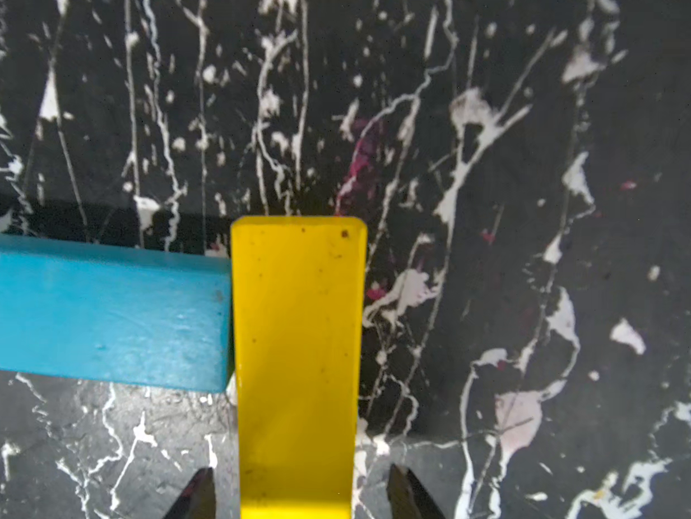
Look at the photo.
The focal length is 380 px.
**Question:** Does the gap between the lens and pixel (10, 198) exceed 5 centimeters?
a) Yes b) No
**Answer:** a

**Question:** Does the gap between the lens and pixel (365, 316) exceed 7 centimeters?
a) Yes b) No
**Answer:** a

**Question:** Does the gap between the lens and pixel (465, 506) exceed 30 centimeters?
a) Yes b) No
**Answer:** b

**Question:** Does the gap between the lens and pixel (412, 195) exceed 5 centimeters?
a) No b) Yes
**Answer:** b

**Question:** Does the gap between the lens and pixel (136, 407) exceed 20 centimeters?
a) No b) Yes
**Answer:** a

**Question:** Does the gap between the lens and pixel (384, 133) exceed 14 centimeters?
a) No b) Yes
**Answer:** a

